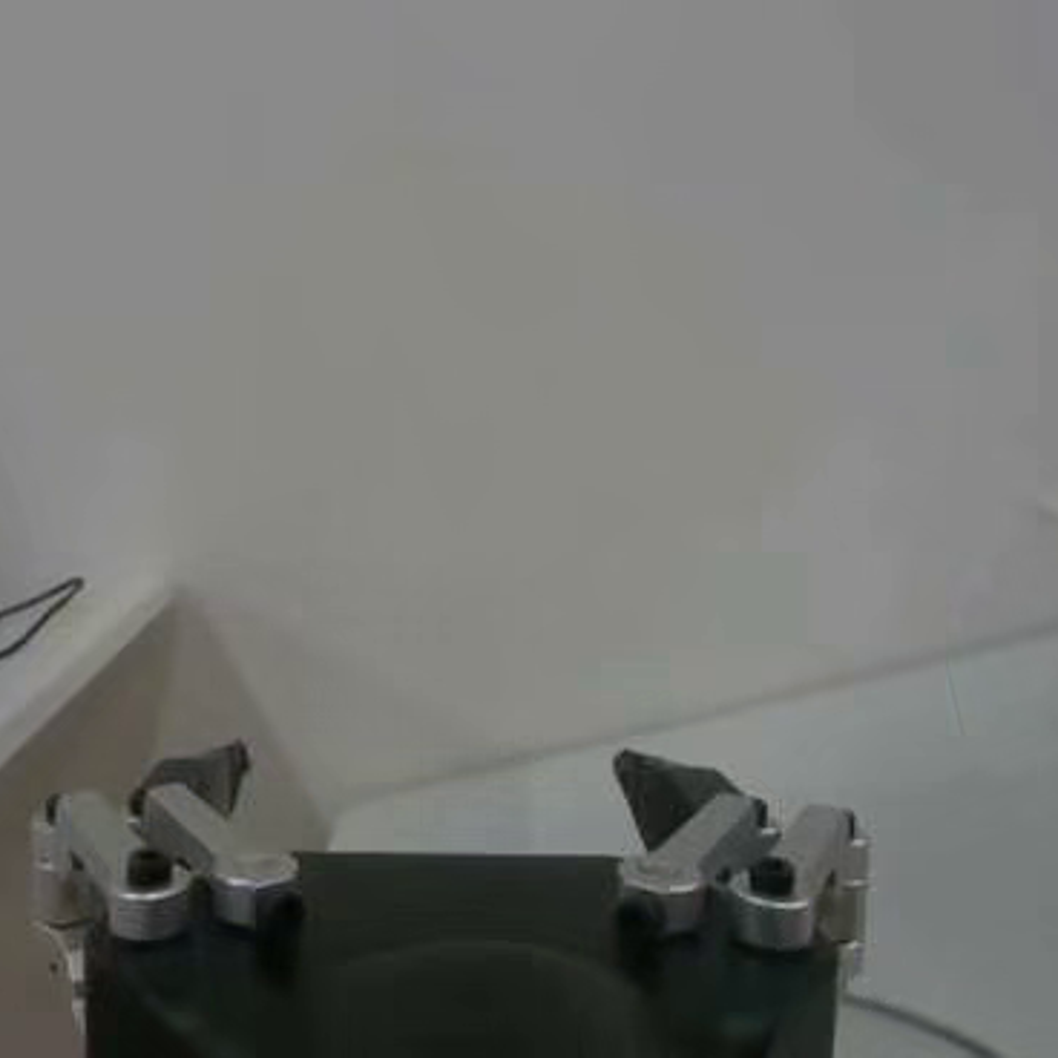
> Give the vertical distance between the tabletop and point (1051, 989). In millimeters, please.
0
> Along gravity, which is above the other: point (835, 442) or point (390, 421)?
point (390, 421)
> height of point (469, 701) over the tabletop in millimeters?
50
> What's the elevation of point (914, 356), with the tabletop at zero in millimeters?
200
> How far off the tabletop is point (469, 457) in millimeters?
221
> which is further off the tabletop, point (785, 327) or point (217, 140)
point (217, 140)
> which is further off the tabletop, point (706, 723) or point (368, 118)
point (368, 118)
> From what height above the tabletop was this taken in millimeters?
339
